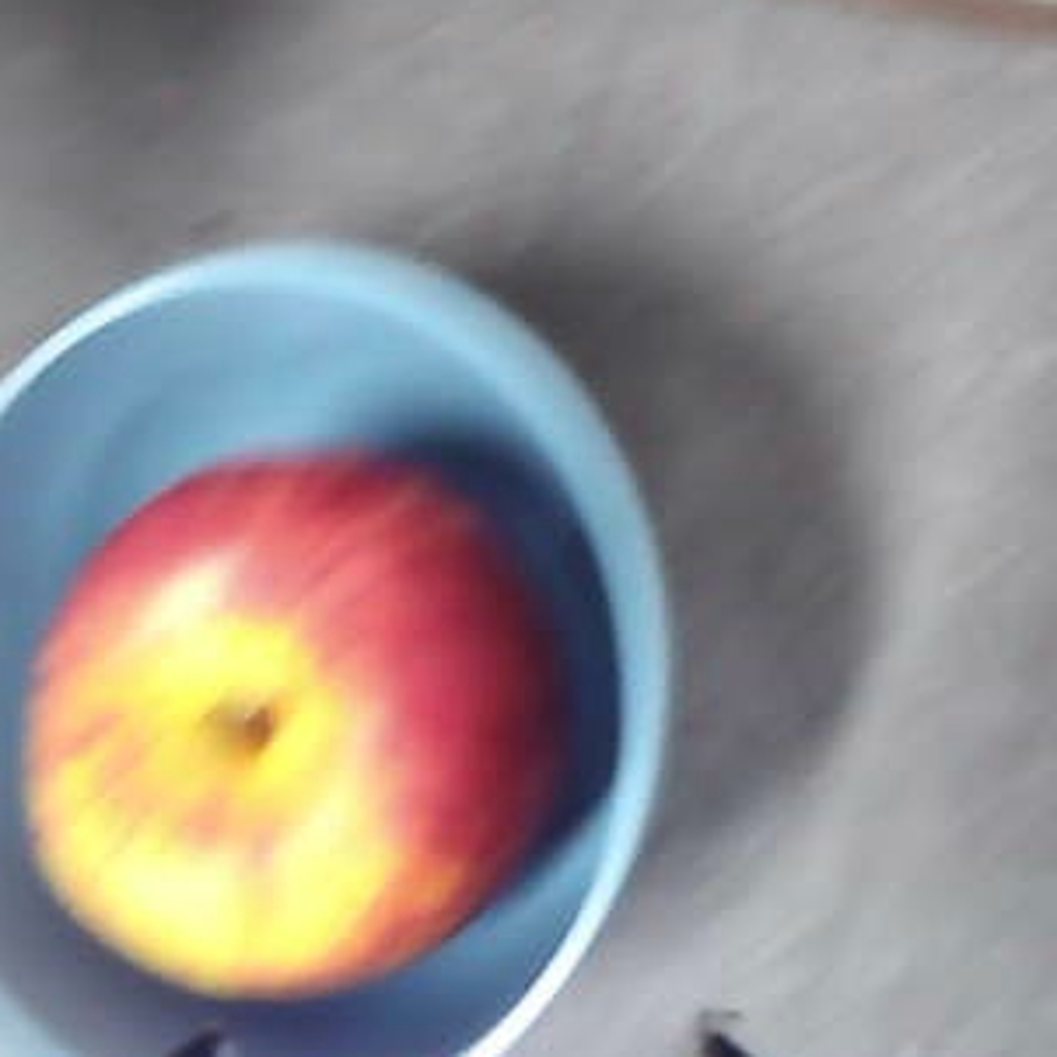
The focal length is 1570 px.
A grasp on the apple requires a jaw opening of about 7.1 centimetres.
The distance from the apple @ (295, 761) to the blue bowl @ (274, 348) is 6.5 centimetres.
The camera sees the apple at a depth of 19.9 centimetres.
